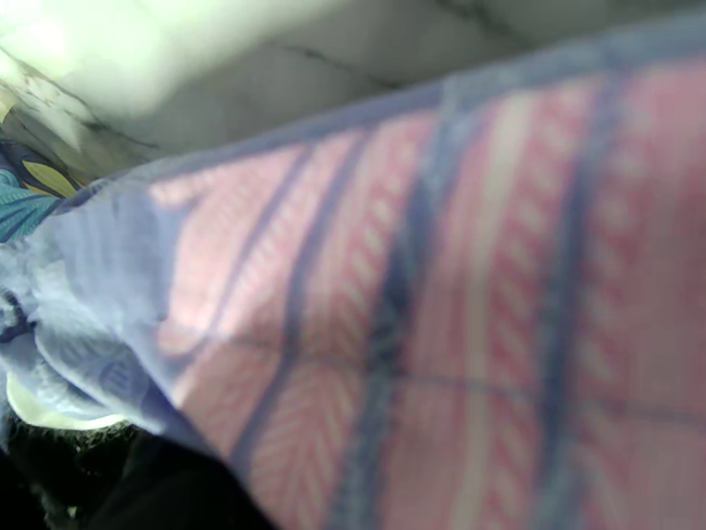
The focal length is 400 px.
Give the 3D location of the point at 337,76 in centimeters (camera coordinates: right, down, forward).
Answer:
(-0.3, -3.0, 6.6)

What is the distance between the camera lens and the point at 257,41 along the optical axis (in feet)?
0.229

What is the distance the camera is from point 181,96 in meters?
0.095

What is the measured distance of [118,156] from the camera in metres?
0.149

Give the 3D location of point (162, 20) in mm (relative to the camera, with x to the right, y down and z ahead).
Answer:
(-38, -49, 78)

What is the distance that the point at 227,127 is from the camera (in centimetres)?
9.5

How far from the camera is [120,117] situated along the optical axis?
122 mm

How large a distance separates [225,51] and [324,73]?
0.023 metres

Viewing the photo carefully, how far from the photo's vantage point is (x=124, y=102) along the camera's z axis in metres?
0.112

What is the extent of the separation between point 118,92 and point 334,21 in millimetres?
82

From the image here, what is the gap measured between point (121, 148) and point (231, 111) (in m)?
0.076

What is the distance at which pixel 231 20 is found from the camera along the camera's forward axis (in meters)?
0.069

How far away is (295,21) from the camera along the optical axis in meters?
0.063

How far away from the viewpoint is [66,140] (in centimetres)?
16.5

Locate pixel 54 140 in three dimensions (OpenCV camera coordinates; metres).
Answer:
(-0.138, -0.058, 0.175)
